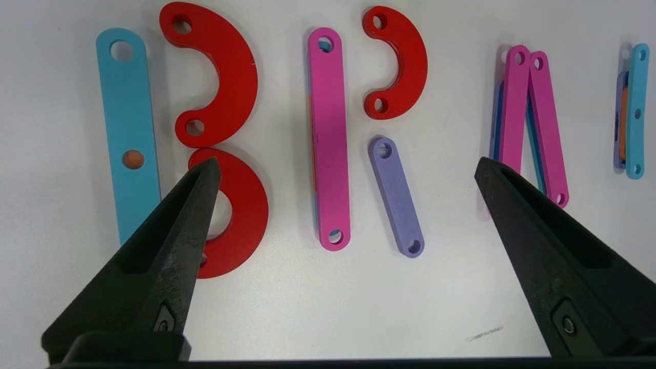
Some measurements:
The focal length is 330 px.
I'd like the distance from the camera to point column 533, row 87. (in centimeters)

24.6 cm.

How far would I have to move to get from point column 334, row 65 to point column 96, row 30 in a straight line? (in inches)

4.8 in.

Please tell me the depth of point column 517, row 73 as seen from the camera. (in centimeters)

23.9 cm.

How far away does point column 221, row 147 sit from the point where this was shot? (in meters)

0.184 m.

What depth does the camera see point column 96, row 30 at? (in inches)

6.2 in.

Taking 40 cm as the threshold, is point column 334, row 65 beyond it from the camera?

No.

